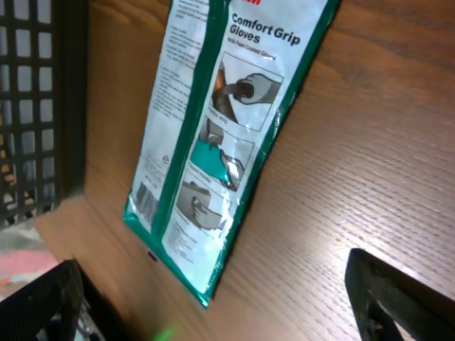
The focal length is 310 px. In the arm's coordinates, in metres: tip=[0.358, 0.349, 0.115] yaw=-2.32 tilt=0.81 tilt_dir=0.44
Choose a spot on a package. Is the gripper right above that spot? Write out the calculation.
Package: at (241, 44)
Going straight down, the gripper lands at: (352, 206)
Offset right in the image ≈ -0.069 m
Offset up in the image ≈ 0.099 m
Image right, in the arm's axes = (cos(yaw), sin(yaw)) = (cos(-2.32), sin(-2.32)) = (-0.681, -0.732)
Image up, in the arm's axes = (-sin(yaw), cos(yaw)) = (0.732, -0.681)
Move = offset right × image right + offset up × image up = -0.069 × (-0.681, -0.732) + 0.099 × (0.732, -0.681) = (0.119, -0.017) m
Target = tip + move = (0.358, 0.349) + (0.119, -0.017) = (0.477, 0.332) m
Distance to move = √(0.119² + (-0.017)²) = 0.120 m
Lined up (within 0.02 m)? 0.120 ≥ 0.02, so no
